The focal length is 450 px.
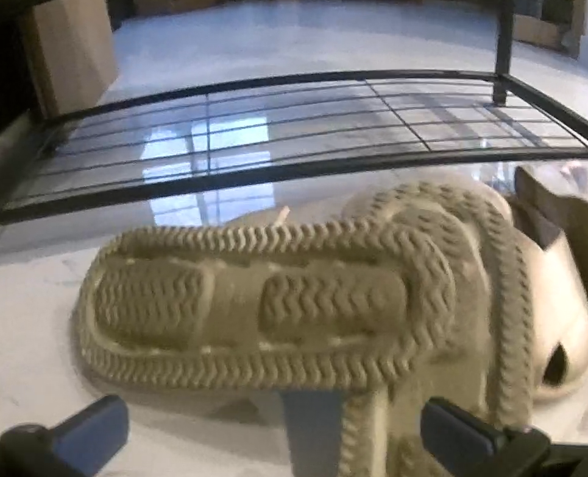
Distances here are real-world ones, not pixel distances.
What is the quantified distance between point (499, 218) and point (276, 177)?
0.23m

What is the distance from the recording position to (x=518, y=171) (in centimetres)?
43.5

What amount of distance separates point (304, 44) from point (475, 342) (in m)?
1.22

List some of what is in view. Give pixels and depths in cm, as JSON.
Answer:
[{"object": "beige slipper", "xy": [269, 317], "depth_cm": 23.8}, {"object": "rack", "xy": [300, 141], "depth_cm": 59.6}]

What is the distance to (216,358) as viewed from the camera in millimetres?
240

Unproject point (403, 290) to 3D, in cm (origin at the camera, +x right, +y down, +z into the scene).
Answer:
(5.4, 2.5, 21.6)

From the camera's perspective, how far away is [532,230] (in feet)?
1.23

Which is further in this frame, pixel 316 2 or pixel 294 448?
pixel 316 2

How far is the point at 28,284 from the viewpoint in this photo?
1.262ft

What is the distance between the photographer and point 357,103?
715 millimetres

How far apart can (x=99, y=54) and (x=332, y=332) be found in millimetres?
939

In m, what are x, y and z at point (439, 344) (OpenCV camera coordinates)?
(0.071, 0.050, 0.207)

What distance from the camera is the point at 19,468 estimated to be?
0.225ft

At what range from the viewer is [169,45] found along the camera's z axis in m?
1.46

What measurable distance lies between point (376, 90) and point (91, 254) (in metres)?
0.57

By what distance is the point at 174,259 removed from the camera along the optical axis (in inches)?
11.13

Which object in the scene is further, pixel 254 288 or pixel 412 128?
pixel 412 128

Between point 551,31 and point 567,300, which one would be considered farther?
point 551,31
